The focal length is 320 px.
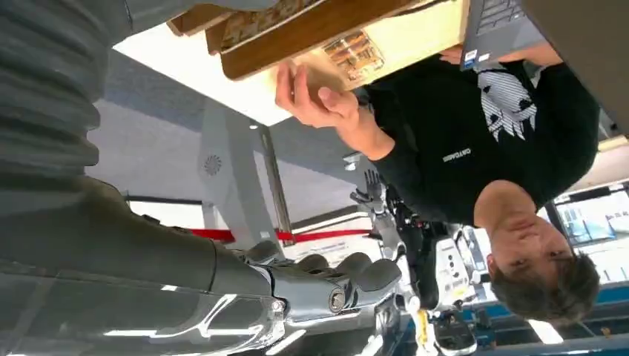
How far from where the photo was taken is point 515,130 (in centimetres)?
83.1

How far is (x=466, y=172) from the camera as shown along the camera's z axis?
33.98 inches

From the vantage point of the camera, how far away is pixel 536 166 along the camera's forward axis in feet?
2.666

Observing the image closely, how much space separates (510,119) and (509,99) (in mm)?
52

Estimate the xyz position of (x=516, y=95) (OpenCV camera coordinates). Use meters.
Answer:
(0.528, -0.223, 0.834)

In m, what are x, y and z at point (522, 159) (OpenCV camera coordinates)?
(0.535, -0.055, 0.821)

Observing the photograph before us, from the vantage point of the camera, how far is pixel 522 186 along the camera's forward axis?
0.820 meters

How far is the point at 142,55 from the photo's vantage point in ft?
1.174

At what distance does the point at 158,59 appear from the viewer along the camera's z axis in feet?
1.208

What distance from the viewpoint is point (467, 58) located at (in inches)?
20.04

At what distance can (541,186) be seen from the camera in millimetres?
814

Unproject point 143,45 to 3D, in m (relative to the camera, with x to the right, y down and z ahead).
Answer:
(-0.187, -0.147, 0.347)

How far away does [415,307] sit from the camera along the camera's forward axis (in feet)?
5.708
